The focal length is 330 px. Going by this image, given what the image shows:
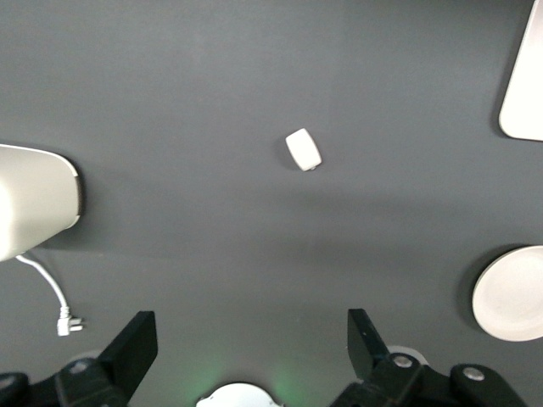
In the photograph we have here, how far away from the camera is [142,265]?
0.61m

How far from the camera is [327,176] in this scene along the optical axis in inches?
21.82

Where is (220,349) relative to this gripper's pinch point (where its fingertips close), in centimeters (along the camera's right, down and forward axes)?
(-9.9, 22.6, 49.7)

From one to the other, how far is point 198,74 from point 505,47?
46.6cm

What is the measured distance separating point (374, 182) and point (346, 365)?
382 millimetres

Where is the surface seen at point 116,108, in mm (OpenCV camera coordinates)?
(-253, -158, 524)

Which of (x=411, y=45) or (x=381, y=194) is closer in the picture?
(x=411, y=45)

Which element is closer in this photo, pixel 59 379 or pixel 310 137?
pixel 59 379

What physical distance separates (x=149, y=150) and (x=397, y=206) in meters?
0.43

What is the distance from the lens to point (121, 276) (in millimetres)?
615

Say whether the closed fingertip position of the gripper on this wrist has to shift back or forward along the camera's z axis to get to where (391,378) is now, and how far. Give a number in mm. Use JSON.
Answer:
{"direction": "back", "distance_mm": 66}

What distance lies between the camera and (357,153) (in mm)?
542

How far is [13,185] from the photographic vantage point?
1.386ft

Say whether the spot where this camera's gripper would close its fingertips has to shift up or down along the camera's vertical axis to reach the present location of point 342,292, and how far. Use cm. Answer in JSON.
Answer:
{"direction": "down", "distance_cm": 10.0}

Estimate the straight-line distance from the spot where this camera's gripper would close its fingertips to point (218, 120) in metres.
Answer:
0.42

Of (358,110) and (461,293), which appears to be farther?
(461,293)

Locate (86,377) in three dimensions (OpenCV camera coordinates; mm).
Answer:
(-59, 53, 102)

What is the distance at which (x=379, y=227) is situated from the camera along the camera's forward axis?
0.58m

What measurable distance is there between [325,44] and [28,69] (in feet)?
1.51

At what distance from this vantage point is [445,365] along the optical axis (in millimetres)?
666

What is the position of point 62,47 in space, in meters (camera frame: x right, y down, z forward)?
(-0.324, -0.245, 0.498)

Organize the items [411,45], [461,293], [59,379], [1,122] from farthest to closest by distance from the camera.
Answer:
[461,293], [1,122], [411,45], [59,379]

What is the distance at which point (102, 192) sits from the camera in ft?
1.86

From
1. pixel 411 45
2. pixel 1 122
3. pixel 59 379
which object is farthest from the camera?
pixel 1 122

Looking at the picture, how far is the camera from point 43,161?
502 mm

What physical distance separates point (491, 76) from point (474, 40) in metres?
0.06

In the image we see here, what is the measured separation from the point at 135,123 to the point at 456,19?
1.696 feet
